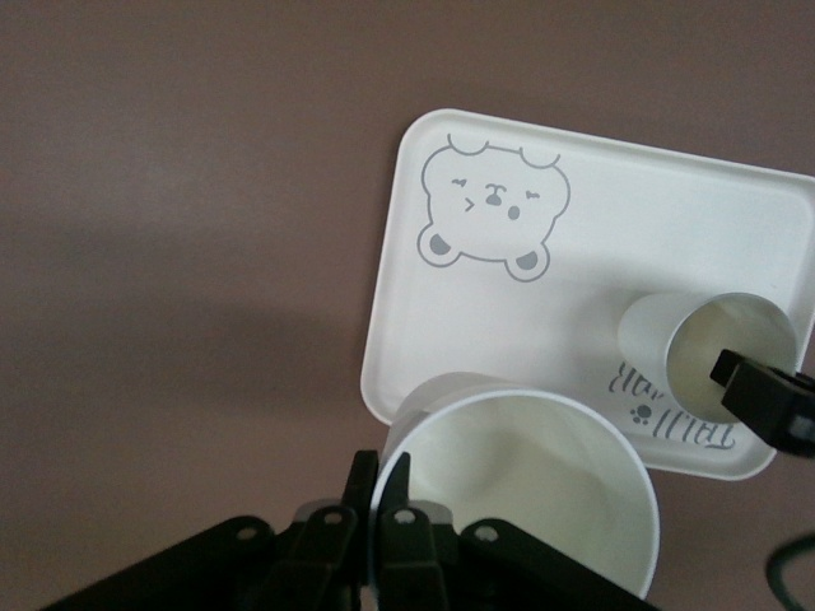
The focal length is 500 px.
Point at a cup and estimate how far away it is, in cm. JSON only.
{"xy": [671, 334], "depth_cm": 27.9}
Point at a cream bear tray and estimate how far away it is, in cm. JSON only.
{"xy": [527, 232], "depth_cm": 34.2}
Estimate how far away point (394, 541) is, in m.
0.108
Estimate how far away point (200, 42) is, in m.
0.327
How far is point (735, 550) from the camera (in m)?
0.379
